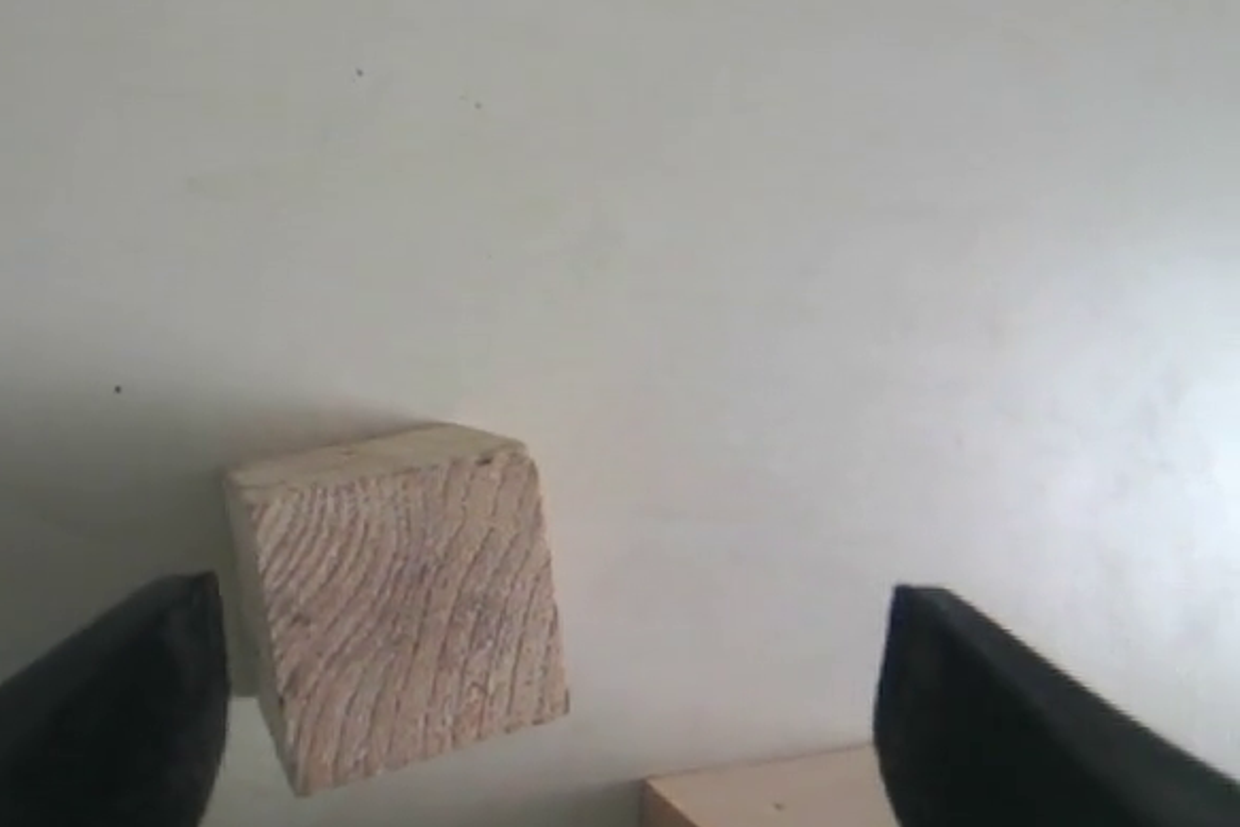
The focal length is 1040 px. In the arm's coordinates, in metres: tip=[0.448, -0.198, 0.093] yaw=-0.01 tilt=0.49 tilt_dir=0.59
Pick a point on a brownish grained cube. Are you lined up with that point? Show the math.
Brownish grained cube: pixel (400, 615)
Going straight down, the gripper lands at: (422, 541)
Error right in the image: about -0.004 m
Error up in the image: about -0.012 m
Image right, in the arm's axes = (cos(yaw), sin(yaw)) = (cos(-0.01), sin(-0.01)) = (1.000, -0.010)
Image up, in the arm's axes = (-sin(yaw), cos(yaw)) = (0.010, 1.000)
Move = error right * image right + error up * image up = -0.004 * (1.000, -0.010) + (-0.012) * (0.010, 1.000) = (-0.004, -0.012) m
Goal = tip + move = (0.448, -0.198) + (-0.004, -0.012) = (0.444, -0.210) m
Length of the move = sqrt((-0.004)^2 + (-0.012)^2) = 0.013 m
Lined up (within 0.02 m)? 0.013 < 0.02, so yes
